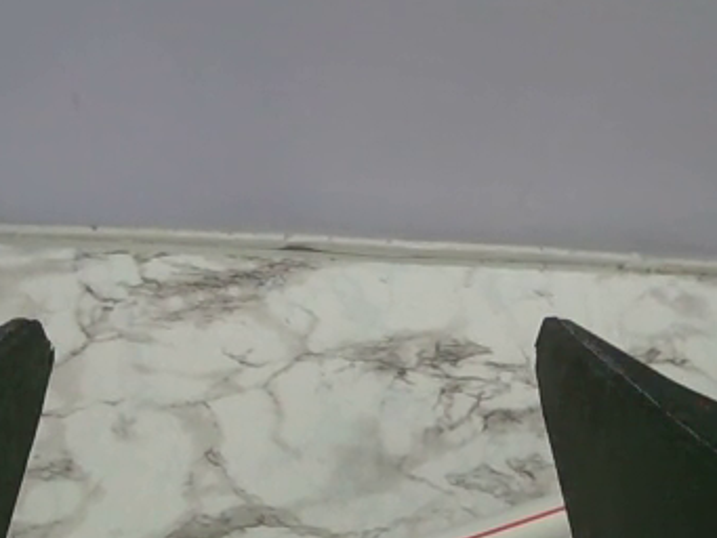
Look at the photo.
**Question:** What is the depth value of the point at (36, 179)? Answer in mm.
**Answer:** It's about 566 mm away.

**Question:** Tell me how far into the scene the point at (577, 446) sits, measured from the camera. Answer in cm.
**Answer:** 12.8 cm or so.

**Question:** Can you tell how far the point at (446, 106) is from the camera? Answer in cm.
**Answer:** Roughly 51.3 cm from the viewpoint.

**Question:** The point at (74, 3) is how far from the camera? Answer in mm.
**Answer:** 446 mm from the camera.

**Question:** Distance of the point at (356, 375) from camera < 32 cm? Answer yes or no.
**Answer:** No

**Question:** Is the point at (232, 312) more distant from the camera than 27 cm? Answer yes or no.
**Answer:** Yes

